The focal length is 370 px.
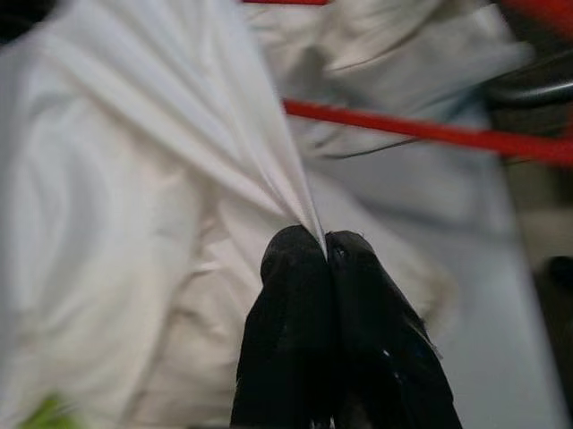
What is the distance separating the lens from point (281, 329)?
61 millimetres

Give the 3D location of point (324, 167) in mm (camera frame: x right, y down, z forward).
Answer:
(21, -31, 223)

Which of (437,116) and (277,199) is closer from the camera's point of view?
(277,199)

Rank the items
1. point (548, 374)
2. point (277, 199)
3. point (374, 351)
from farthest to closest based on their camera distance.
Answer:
1. point (548, 374)
2. point (277, 199)
3. point (374, 351)

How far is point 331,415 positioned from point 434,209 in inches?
6.07

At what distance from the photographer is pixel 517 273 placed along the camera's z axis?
0.18m

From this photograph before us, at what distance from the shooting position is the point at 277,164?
0.10m

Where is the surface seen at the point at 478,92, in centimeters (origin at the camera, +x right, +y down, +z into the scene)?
(10.7, -7.2, 20.5)

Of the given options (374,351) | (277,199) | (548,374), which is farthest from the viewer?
(548,374)

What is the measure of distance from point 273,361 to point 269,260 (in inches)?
1.10

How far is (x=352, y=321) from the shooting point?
6.1 cm

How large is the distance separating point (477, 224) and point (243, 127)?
0.460ft

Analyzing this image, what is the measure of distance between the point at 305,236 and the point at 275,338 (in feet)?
0.11

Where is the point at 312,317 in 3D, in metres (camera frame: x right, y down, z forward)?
(0.004, 0.017, 0.062)

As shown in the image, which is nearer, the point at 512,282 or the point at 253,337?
the point at 253,337

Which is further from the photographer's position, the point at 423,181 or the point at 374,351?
the point at 423,181

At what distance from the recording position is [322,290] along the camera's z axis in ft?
0.23

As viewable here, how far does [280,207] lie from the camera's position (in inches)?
3.75

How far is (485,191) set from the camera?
19.1 centimetres

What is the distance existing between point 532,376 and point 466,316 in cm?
3.5

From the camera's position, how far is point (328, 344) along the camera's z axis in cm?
6.0

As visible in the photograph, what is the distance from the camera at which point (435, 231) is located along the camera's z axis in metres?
0.19
